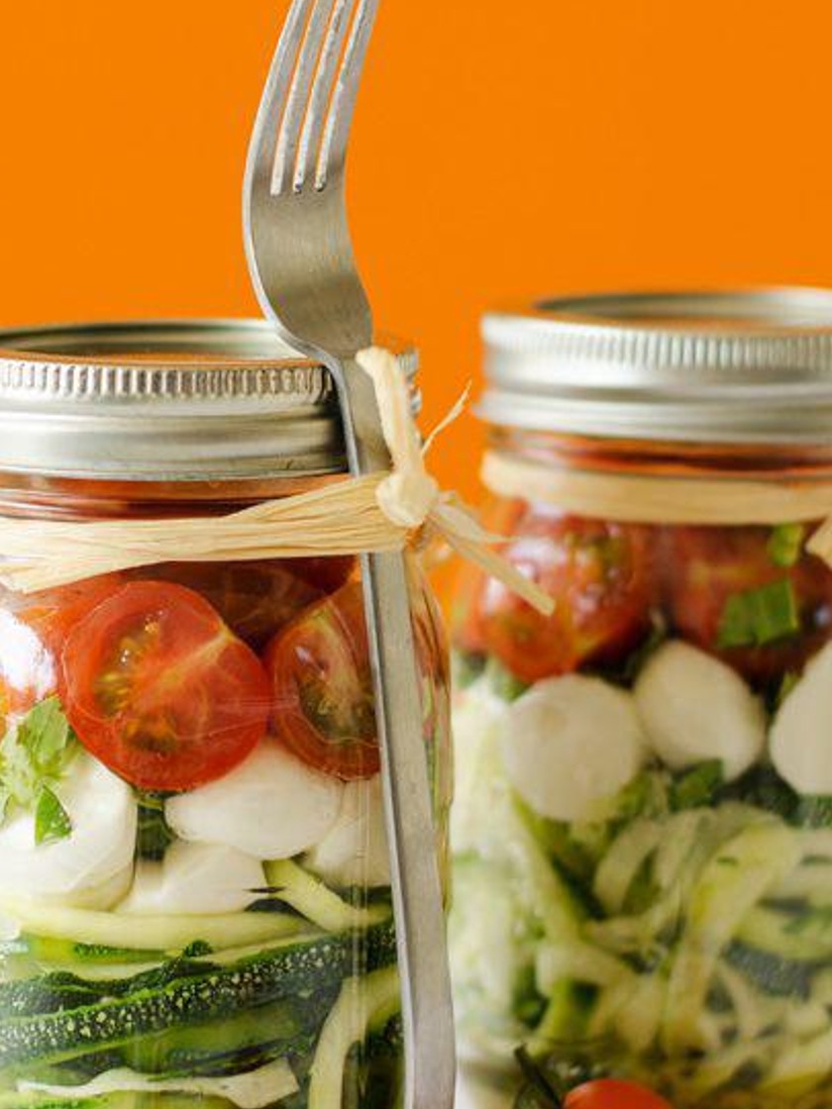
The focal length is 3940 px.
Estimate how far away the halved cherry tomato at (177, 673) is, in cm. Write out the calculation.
Edge pixels: (164, 580), (164, 794)
Actual size ~ 2.9 cm
Size in pixels = 794 - 580 = 214 px
Distance = focal length * actual size / size in pixels = 3940 * 2.9 / 214 = 53.4 cm
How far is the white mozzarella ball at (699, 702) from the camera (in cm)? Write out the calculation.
Edge pixels: (681, 642), (681, 768)
Actual size ~ 1.9 cm
Size in pixels = 768 - 642 = 126 px
Distance = focal length * actual size / size in pixels = 3940 * 1.9 / 126 = 59.4 cm
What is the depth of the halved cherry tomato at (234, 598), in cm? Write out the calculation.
Edge pixels: (135, 573), (306, 570)
Actual size ~ 2.3 cm
Size in pixels = sqrt((306 - 135)**2 + (573 - 570)**2) = 171 px
Distance = focal length * actual size / size in pixels = 3940 * 2.3 / 171 = 53.0 cm
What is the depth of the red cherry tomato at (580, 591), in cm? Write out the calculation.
Edge pixels: (458, 610), (649, 610)
Actual size ~ 2.9 cm
Size in pixels = 649 - 458 = 191 px
Distance = focal length * actual size / size in pixels = 3940 * 2.9 / 191 = 59.8 cm
